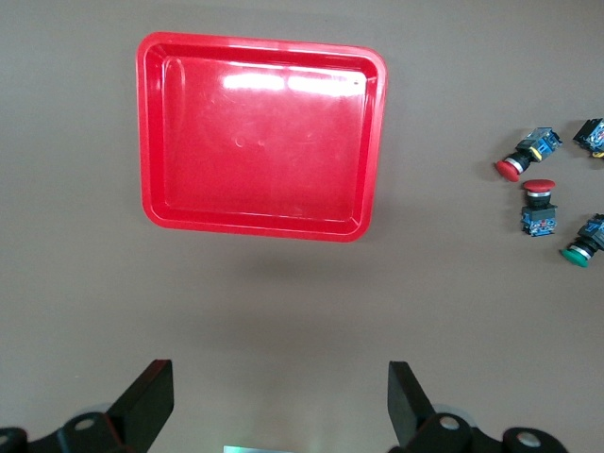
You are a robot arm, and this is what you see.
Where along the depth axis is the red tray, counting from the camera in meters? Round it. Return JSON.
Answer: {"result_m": 0.52}
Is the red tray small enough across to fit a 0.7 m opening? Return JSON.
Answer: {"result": true}
